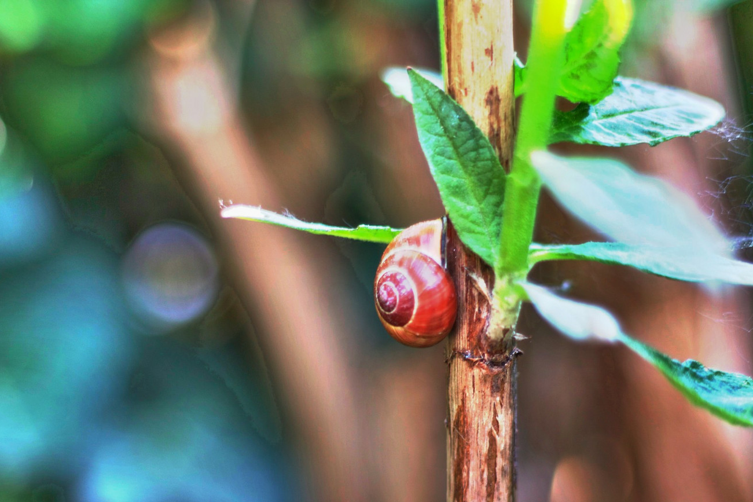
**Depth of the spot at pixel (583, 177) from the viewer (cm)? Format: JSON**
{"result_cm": 8.9}

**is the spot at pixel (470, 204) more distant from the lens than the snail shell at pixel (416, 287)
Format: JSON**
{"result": false}

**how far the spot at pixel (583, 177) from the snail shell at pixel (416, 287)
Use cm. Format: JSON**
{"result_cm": 5.8}

